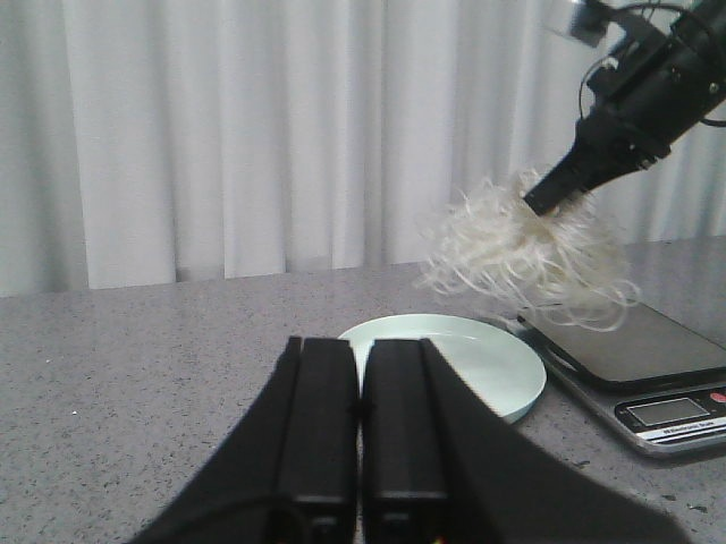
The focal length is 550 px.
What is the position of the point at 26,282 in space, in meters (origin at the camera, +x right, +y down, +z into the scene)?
(-0.412, 0.044, 0.686)

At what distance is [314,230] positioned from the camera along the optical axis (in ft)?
2.54

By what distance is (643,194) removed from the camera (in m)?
0.90

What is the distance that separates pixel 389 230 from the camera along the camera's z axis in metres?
0.81

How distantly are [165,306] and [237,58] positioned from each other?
303mm

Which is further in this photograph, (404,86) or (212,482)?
(404,86)

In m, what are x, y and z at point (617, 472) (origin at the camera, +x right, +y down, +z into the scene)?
(0.169, 0.150, 0.374)

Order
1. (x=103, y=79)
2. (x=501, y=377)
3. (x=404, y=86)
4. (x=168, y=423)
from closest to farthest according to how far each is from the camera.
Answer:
(x=168, y=423) < (x=501, y=377) < (x=103, y=79) < (x=404, y=86)

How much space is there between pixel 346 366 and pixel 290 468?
3.0 centimetres

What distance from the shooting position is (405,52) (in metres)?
0.73

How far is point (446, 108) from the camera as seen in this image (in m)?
0.74

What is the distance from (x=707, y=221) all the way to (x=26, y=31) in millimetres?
1025

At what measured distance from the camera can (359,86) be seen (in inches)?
28.35

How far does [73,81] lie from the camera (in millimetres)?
619

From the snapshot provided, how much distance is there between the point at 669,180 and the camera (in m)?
0.89

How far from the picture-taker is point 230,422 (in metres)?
0.43

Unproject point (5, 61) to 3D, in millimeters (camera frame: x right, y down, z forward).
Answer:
(-397, -205, 619)

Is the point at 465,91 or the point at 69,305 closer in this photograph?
the point at 69,305

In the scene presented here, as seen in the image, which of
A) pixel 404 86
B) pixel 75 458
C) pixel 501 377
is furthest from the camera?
pixel 404 86

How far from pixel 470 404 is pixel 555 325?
0.45 m

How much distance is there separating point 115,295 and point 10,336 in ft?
0.41

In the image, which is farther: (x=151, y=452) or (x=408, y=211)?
(x=408, y=211)

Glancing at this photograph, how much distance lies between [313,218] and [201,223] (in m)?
0.15
